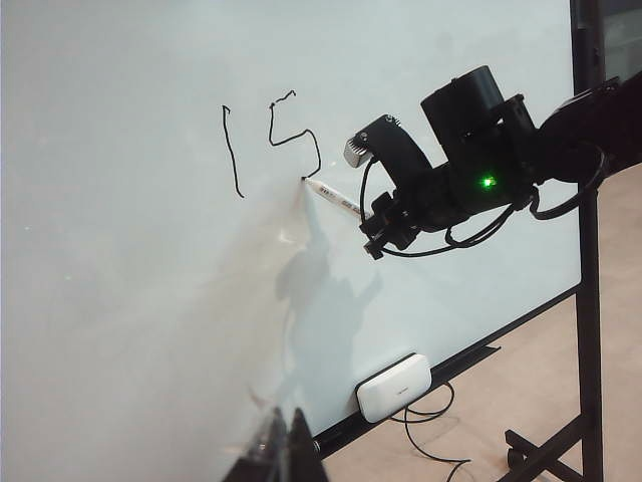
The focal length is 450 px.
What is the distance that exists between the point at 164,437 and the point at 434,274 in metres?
0.444

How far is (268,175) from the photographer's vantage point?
0.559 metres

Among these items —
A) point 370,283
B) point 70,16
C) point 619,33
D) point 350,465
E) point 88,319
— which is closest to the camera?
point 70,16

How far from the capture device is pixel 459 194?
0.396m

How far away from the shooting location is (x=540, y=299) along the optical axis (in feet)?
2.834

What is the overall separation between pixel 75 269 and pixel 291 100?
12.08 inches

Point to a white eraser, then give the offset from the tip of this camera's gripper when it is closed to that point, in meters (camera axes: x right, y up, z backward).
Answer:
[394, 387], offset (0.107, -0.180, -0.592)

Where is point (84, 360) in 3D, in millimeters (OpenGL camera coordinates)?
(-266, -129, -497)

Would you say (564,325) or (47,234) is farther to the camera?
(564,325)

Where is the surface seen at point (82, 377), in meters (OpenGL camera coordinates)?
(-0.269, -0.147, -0.499)

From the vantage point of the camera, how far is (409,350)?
2.380ft

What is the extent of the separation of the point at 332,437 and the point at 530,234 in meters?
0.487

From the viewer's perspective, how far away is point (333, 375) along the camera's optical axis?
661 millimetres

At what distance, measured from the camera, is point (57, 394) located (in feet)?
1.606

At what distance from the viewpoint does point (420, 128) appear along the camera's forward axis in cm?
65.7

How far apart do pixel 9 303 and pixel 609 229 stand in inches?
117.71

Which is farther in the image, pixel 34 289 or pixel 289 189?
pixel 289 189

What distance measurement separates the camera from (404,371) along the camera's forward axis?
0.697 meters

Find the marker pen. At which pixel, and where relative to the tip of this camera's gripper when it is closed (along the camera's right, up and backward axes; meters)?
(336,200), offset (0.018, 0.093, -0.506)
